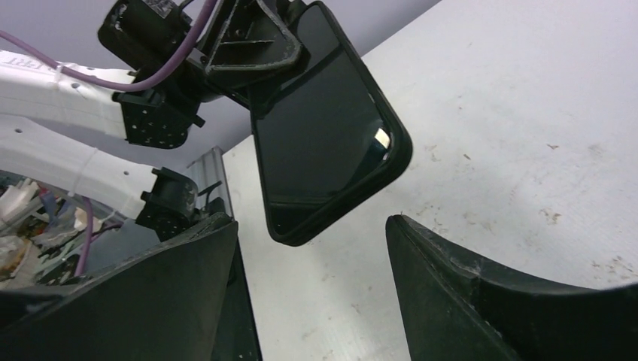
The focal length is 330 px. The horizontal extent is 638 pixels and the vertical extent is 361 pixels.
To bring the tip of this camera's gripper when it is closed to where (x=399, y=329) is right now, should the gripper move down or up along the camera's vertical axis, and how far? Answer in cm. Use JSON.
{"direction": "down", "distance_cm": 13.4}

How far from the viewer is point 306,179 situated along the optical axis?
0.144 meters

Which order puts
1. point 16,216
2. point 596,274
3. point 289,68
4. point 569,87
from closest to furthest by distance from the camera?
1. point 289,68
2. point 596,274
3. point 569,87
4. point 16,216

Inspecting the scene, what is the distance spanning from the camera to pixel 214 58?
0.743ft

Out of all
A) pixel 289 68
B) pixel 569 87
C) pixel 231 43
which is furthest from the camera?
pixel 569 87

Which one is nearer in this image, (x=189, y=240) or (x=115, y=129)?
(x=189, y=240)

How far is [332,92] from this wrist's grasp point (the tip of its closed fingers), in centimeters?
6.2

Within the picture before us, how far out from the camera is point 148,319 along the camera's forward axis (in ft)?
0.250

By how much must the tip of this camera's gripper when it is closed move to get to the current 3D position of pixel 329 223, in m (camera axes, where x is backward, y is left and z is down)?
(0.015, -0.008, 0.000)

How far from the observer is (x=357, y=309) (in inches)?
14.41

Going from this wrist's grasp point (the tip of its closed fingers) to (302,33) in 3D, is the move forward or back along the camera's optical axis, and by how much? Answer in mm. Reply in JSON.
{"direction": "forward", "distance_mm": 52}

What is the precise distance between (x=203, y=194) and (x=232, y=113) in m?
0.200

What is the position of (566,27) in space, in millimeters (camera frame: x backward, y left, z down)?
(-480, -372, -227)

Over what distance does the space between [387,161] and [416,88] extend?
0.488 metres

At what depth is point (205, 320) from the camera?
0.115 m

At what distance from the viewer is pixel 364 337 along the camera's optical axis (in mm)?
343

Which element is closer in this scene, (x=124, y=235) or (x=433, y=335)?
(x=433, y=335)

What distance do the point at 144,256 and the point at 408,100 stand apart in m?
0.528

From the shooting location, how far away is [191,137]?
746 mm

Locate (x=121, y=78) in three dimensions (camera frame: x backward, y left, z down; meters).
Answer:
(-0.329, 0.199, -0.103)

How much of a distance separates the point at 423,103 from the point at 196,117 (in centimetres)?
35.6

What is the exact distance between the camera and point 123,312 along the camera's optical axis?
66 mm

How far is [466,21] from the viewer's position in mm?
614

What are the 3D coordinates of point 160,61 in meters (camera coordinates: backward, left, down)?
(-0.291, 0.140, -0.107)

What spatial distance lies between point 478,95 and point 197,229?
48.0 centimetres

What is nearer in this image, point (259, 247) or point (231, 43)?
point (231, 43)

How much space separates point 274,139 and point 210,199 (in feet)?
1.661
